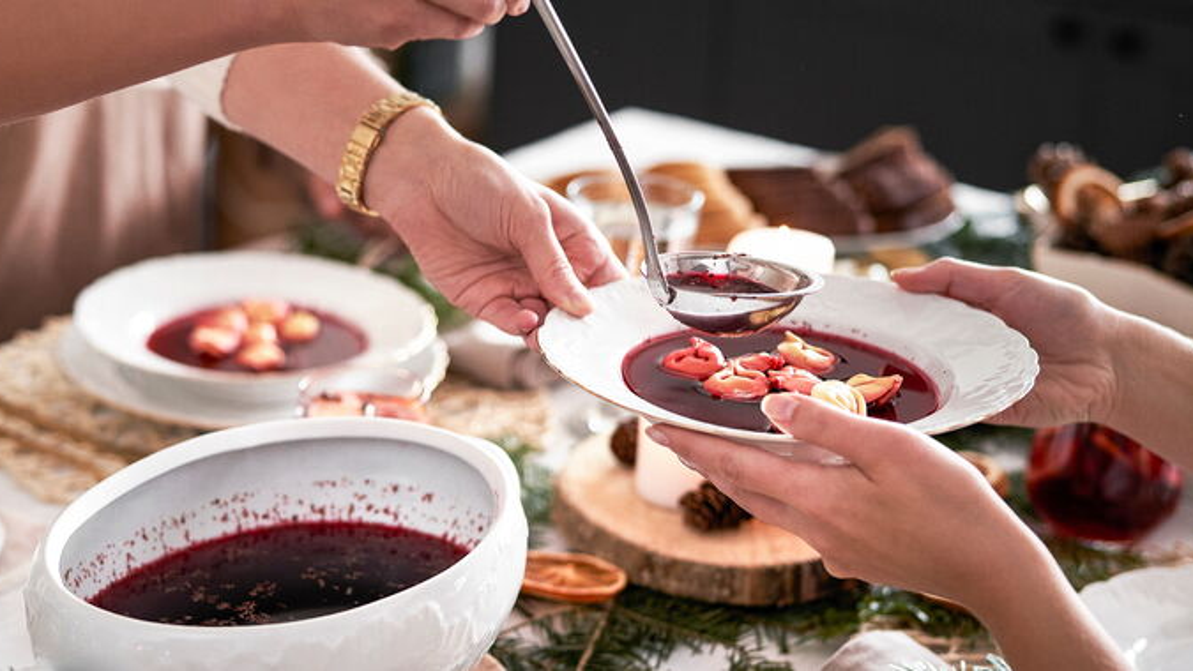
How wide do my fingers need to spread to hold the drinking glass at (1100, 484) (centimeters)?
8.1
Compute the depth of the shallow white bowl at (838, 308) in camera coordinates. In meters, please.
1.187
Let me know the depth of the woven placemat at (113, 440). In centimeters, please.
132.9
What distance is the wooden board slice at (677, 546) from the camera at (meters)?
1.190
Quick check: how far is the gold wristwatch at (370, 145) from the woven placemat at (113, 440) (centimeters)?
23.3
